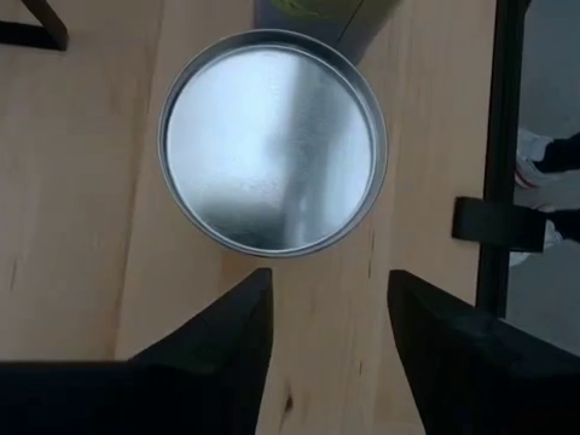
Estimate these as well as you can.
Prompt: From where this photo was taken, how far away is pixel (268, 44)? [cm] No need to be exact. Answer in JSON.
Response: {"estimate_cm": 12}

Prompt: Pixel (278, 167) and pixel (3, 75): which of them is farther from the lens? Answer in JSON.
Response: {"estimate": "pixel (3, 75)"}

Prompt: Now find how far pixel (12, 58) is from pixel (278, 167). [cm] No need to be exact. Answer in JSON.
Response: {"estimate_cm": 17}

Prompt: How far from the camera would you say pixel (12, 58) is? [cm] No need to be exact. Answer in JSON.
Response: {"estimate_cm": 20}

Prompt: Okay, how far behind pixel (392, 283) does pixel (430, 274) sit? [cm] No need to be exact. Answer in JSON.
Response: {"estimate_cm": 13}

Prompt: Please report the distance between the lens and pixel (222, 64). [cm] No need to be exact. Answer in JSON.
Response: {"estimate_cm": 12}

Prompt: What is the Euclidean distance between pixel (268, 44) and pixel (3, 75)? [cm] No need to be exact. Answer in JSON.
Response: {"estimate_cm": 15}

